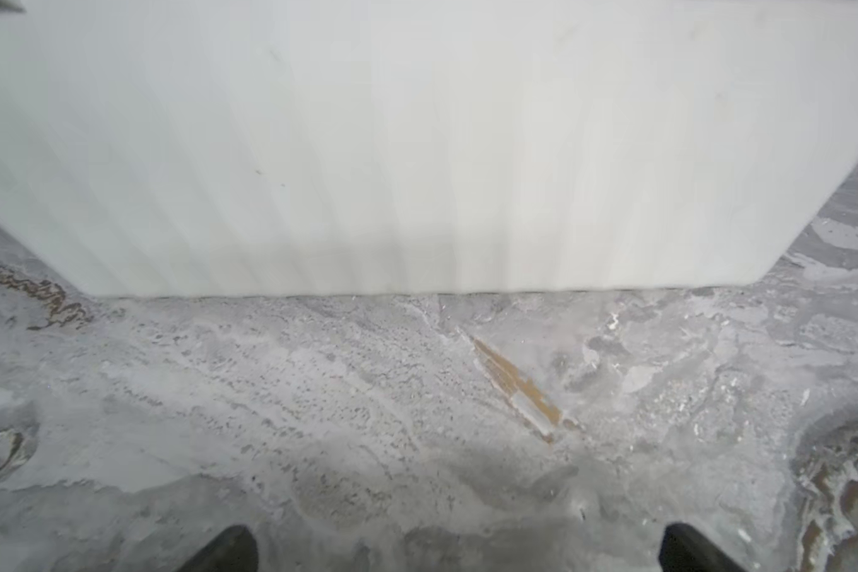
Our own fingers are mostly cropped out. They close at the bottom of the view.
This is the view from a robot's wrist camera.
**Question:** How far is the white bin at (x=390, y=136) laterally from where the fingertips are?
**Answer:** Maybe 2.1 cm left.

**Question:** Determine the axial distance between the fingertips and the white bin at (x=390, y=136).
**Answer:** Approximately 6.7 cm.

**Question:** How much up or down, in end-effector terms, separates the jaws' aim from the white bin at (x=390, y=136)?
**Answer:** Moving 7.2 cm up aligns it.

